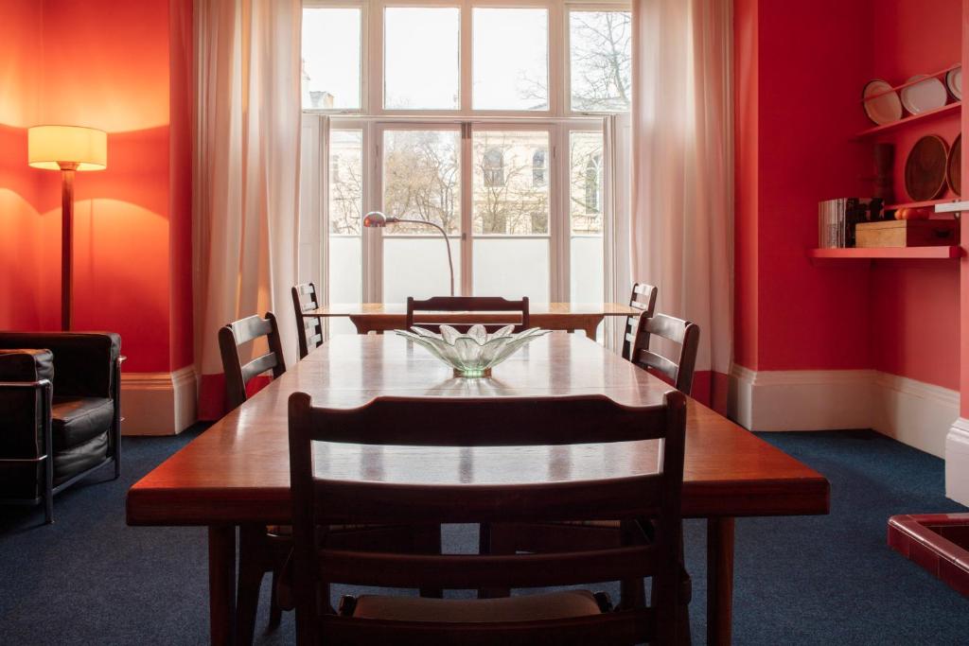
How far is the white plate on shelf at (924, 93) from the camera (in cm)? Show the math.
Edge pixels: (899, 95), (948, 95)
Physical span ≈ 25.5 cm
Span in pixels = 948 - 899 = 49 px
Focal length ≈ 760 px
Depth = focal length × physical span / span in pixels = 760 × 25.5 / 49 = 395.5 cm
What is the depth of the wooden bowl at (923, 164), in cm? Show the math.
Edge pixels: (927, 135), (924, 201)
Physical span ≈ 35.0 cm
Span in pixels = √((927 - 924)² + (201 - 135)²) = 66 px
Depth = focal length × physical span / span in pixels = 760 × 35.0 / 66 = 403.0 cm
